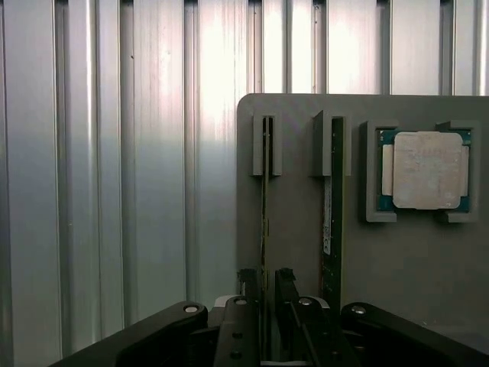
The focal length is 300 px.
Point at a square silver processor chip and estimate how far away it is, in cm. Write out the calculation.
Location: (429, 170)
Edges: (428, 131), (428, 209)
Size in pixels = 209 - 131 = 78 px
Real size: about 4.3 cm
Distance = focal length * real size / size in pixels = 300 * 4.3 / 78 = 16.5 cm
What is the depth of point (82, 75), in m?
0.19
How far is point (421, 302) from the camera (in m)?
0.18
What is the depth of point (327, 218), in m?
0.17
